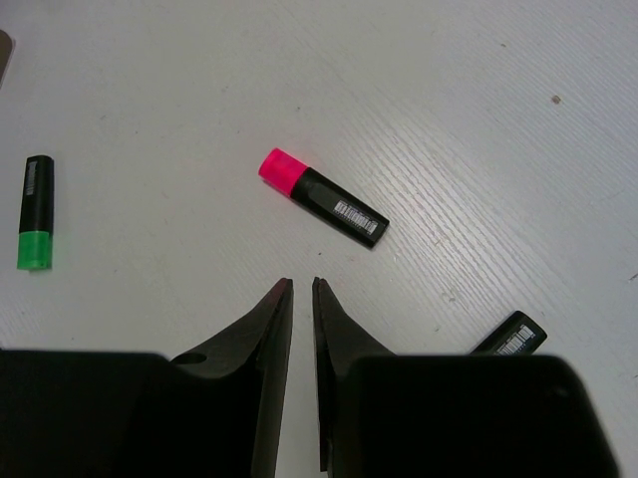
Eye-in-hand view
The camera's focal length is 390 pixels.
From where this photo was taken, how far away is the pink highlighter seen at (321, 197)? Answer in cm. 28.4 cm
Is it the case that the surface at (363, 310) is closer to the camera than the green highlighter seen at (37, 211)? yes
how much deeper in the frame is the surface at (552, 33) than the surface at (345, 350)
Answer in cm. 19.5 cm
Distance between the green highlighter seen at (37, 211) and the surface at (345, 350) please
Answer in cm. 37.1 cm
